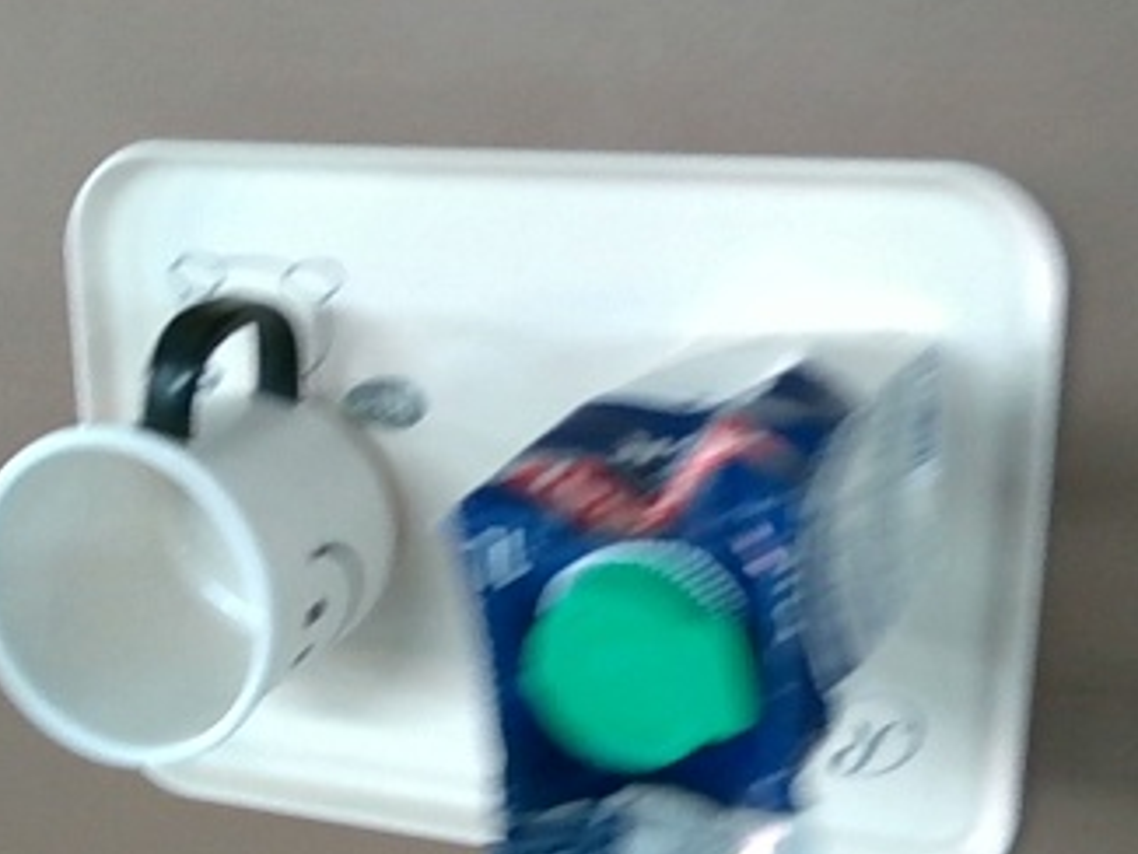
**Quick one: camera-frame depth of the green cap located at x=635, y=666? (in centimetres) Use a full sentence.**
In camera coordinates, the green cap located at x=635, y=666 has a depth of 20.4 cm.

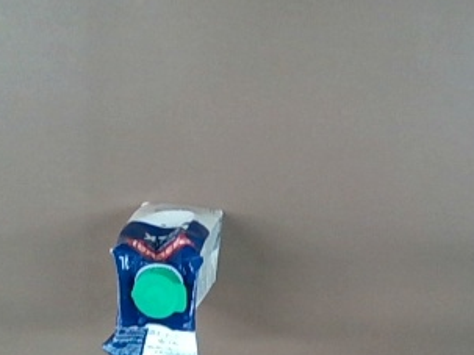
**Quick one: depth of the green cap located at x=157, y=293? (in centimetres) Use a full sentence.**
In camera coordinates, the green cap located at x=157, y=293 has a depth of 38.1 cm.

